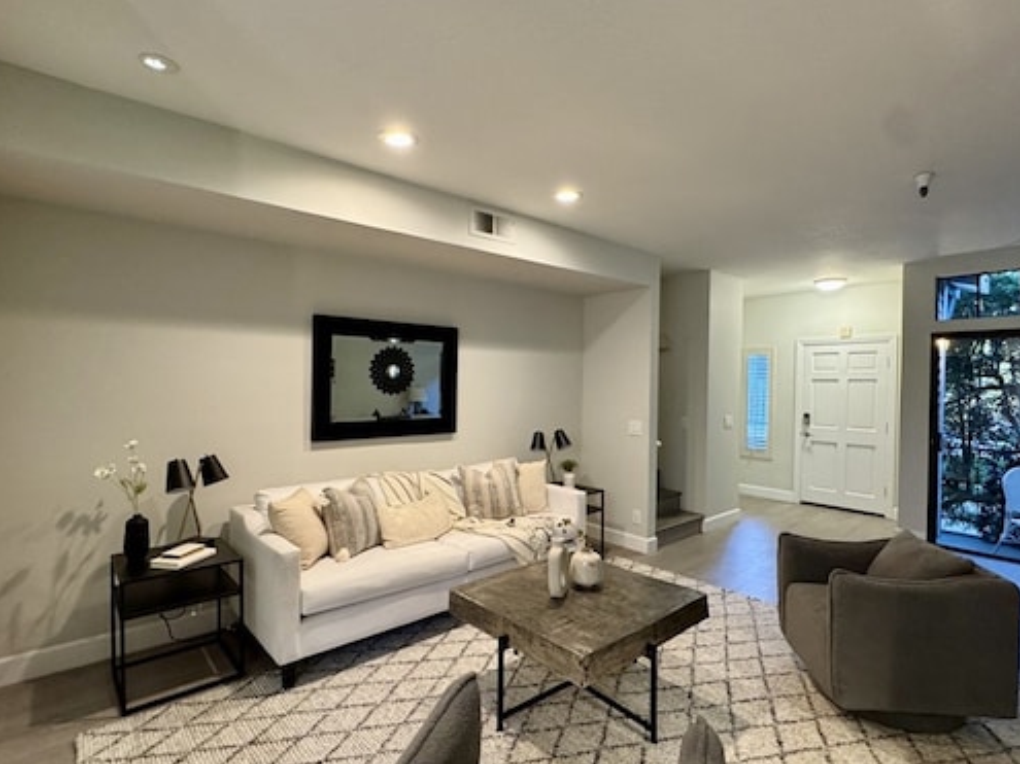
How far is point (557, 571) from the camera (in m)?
2.557
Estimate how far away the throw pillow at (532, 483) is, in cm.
439.5
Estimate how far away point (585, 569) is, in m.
2.686
